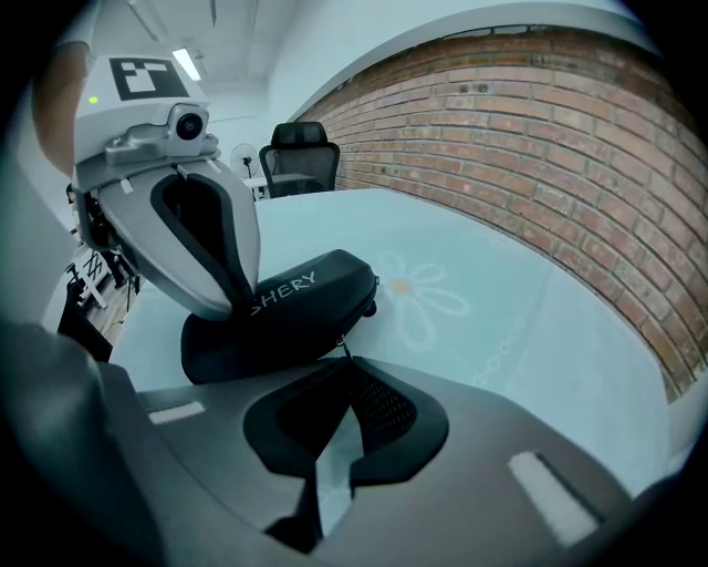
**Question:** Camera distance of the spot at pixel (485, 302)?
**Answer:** 17.3cm

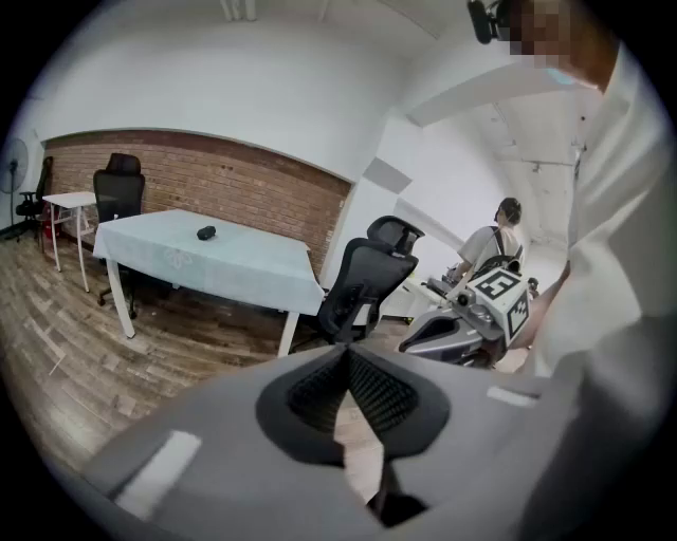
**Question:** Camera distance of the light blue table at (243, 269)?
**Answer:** 60.3cm

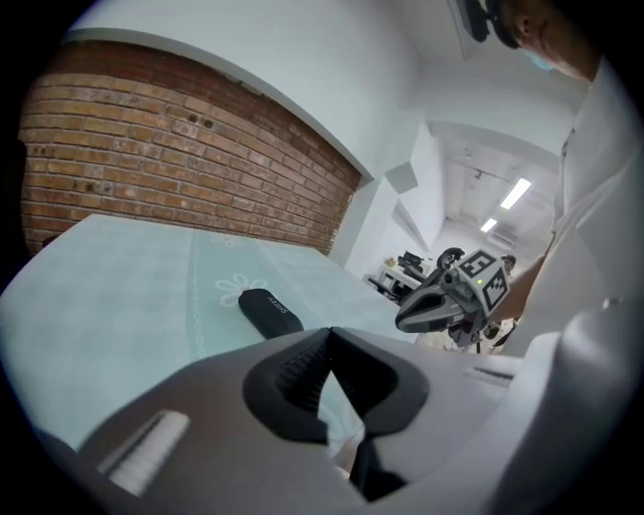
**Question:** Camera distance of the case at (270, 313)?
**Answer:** 25.3cm

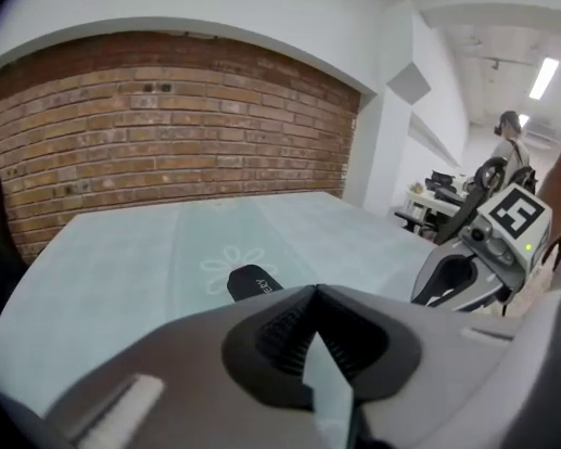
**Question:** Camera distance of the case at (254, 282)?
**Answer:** 24.3cm

